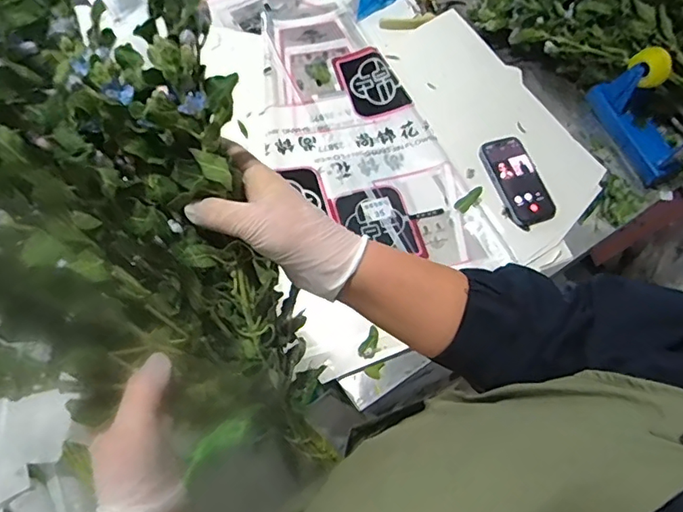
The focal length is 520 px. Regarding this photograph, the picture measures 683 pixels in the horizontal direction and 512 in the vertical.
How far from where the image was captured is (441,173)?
2.620ft

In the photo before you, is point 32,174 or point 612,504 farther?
point 32,174

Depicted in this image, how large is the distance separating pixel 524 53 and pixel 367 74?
0.27 m

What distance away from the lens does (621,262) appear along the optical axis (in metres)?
1.27

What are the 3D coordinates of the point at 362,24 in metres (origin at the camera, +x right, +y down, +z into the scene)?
(0.037, -0.404, 0.911)

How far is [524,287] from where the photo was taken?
0.38m

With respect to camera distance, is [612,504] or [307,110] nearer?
[612,504]

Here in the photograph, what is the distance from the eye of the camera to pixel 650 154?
79.1 centimetres

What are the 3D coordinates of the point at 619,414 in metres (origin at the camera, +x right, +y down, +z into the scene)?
(0.136, 0.078, 0.250)

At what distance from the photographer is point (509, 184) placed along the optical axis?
797mm

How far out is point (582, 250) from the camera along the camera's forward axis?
774 mm

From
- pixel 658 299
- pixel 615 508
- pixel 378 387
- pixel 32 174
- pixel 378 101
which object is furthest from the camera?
pixel 378 101

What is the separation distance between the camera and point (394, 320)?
14.84 inches

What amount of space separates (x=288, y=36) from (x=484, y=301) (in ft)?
2.27

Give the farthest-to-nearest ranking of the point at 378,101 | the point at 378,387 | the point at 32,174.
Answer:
the point at 378,101
the point at 378,387
the point at 32,174

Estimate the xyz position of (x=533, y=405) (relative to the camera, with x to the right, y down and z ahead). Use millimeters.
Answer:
(113, 88, 301)

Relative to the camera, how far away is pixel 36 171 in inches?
12.29

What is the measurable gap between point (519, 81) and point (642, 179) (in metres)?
0.25

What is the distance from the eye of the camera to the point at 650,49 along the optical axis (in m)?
0.73

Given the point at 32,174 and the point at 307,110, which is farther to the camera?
the point at 307,110

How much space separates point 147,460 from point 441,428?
19.6cm

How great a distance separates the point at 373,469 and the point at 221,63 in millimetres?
705

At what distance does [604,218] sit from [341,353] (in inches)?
18.13
